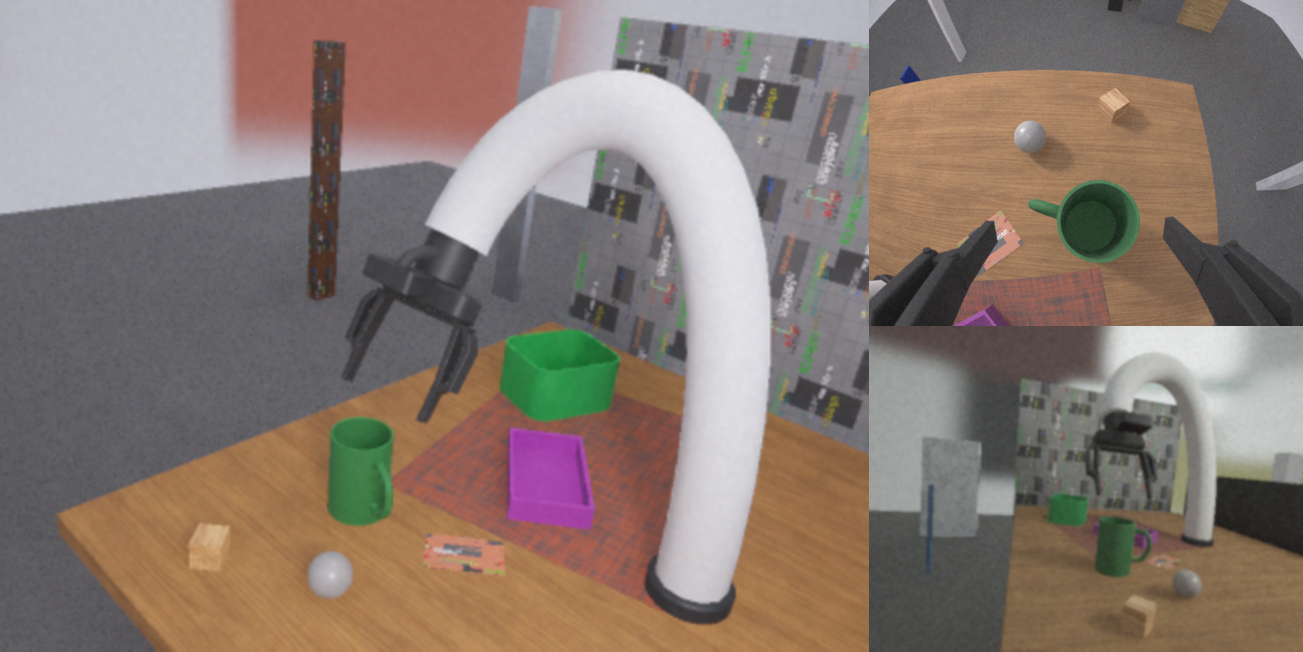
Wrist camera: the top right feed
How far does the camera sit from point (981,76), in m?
~0.339 m
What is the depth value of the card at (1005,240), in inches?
~9.8 in
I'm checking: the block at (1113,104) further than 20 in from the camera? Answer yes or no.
No
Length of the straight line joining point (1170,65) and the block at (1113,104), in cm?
~170.8 cm
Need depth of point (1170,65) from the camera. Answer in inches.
~64.3 in
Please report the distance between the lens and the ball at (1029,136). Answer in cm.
~25.5 cm
